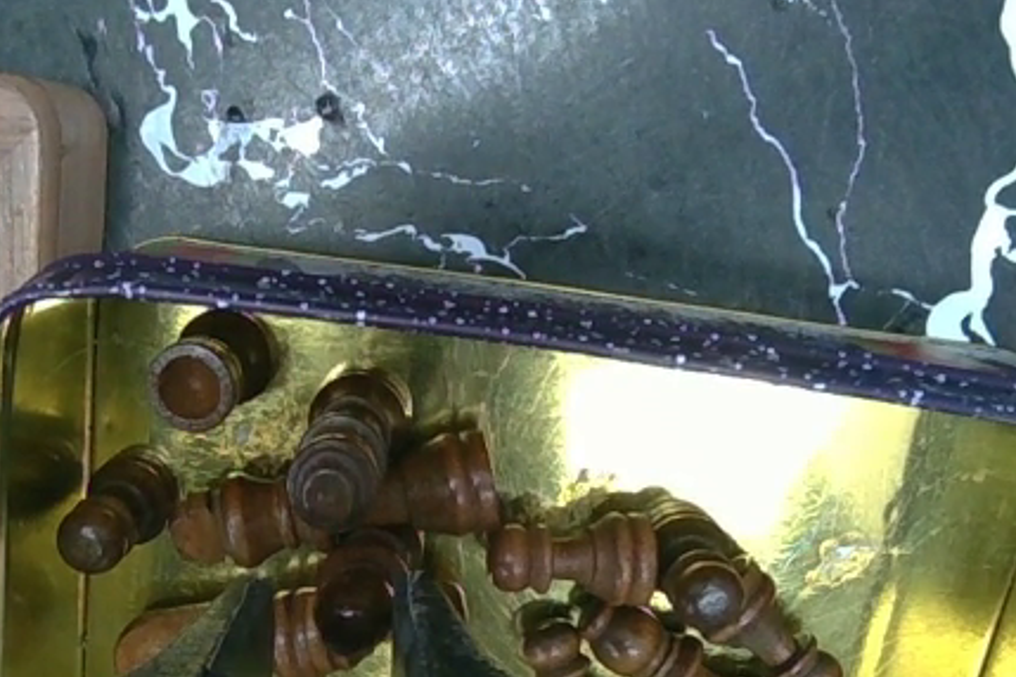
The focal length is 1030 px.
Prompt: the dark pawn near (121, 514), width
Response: 1.3 centimeters

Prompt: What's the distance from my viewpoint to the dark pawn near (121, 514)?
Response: 16.9 centimeters

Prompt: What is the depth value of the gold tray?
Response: 18.3 centimeters

